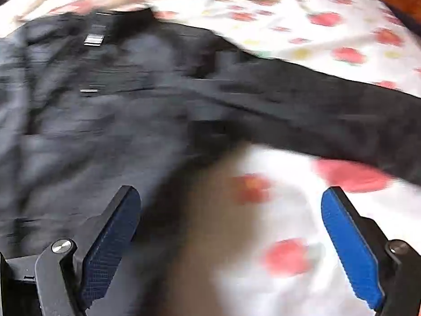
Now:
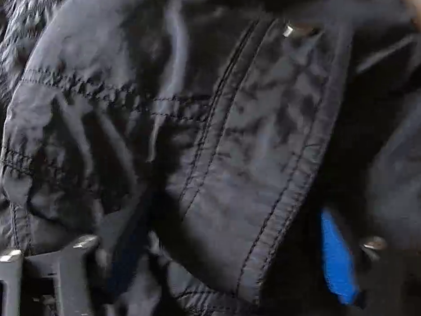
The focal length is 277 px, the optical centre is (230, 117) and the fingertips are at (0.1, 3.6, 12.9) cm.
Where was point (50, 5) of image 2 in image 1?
[15, 68]
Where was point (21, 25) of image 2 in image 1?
out of view
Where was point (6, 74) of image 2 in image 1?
out of view
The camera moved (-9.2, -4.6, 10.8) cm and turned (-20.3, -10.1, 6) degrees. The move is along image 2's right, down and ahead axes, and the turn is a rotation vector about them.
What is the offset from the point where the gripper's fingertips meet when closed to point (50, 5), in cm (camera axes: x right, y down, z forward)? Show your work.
Match in image 1: (15, 68)
Lens distortion: too large to triangulate
Depth ≈ 22.1 cm
Right of the camera ≈ -18.3 cm
Down from the camera ≈ -11.4 cm
Offset = (right, down, depth) - fingertips = (-18.3, -11.4, 22.1) - (0.1, 3.6, 12.9) = (-18.4, -15.0, 9.2) cm
Between the fingers? no
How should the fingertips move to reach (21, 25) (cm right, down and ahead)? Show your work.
Match in image 1: out of view, so can't triangulate
Depth ≈ 21.0 cm
Right of the camera ≈ -21.1 cm
Down from the camera ≈ -9.3 cm
Offset = (right, down, depth) - fingertips = (-21.1, -9.3, 21.0) - (0.1, 3.6, 12.9) = (-21.2, -12.9, 8.1) cm
Between the fingers? no
